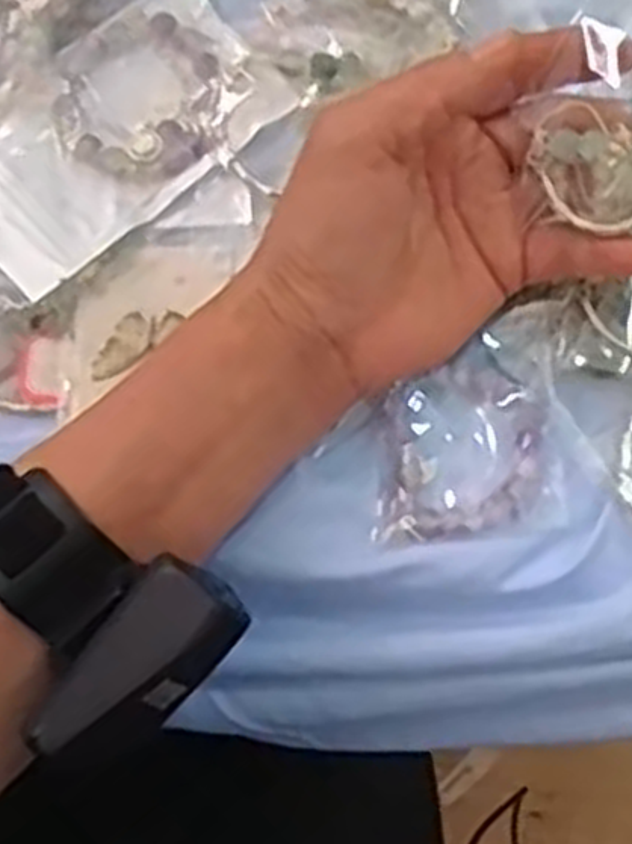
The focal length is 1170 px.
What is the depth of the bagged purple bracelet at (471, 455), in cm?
41.1
